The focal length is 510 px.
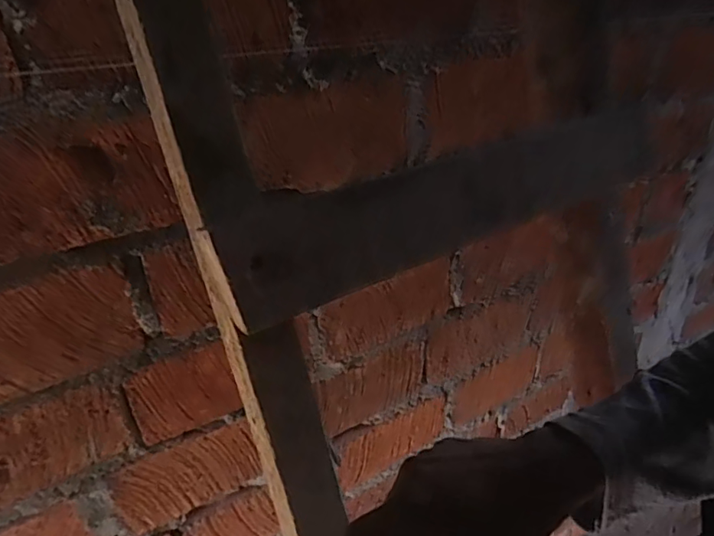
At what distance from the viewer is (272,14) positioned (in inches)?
18.00

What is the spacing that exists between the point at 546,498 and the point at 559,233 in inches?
12.98

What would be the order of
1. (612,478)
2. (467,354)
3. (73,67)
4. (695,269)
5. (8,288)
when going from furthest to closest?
1. (695,269)
2. (467,354)
3. (8,288)
4. (73,67)
5. (612,478)

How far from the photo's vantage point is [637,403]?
303 millimetres

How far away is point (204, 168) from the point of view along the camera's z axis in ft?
1.08

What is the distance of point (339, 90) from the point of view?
0.52 metres

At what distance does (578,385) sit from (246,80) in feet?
1.57

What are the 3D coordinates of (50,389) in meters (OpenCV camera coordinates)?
(-0.283, 0.112, 0.497)

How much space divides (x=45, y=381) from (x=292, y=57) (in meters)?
0.37

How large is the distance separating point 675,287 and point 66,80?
121.3 centimetres

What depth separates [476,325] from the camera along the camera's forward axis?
2.619ft

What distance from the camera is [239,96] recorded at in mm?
467

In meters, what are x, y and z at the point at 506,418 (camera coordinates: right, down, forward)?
(0.284, 0.284, 0.955)

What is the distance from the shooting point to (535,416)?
1.03 m

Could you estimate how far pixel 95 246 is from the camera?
46.6 centimetres

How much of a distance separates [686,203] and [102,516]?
1123 mm

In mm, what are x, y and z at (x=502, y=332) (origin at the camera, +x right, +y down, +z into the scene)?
(242, 107, 838)

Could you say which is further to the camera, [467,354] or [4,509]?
[467,354]

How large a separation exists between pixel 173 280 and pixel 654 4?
2.466 ft

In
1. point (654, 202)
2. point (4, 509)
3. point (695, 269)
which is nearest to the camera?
point (4, 509)

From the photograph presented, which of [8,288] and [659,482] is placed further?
[8,288]

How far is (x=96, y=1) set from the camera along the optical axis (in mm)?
393

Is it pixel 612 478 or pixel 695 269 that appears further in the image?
pixel 695 269
